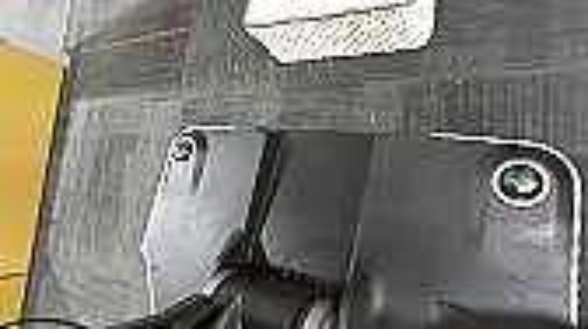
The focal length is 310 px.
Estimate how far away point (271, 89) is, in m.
0.864
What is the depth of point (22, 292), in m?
1.295
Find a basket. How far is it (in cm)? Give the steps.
Location: (348, 22)
Opposite edges: (246, 31), (432, 31)
Span in the image = 432 - 246 = 186 px
Real span ~ 40.5 cm
Distance = focal length * real span / span in the image = 310 * 40.5 / 186 = 67.5 cm
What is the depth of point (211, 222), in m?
0.536
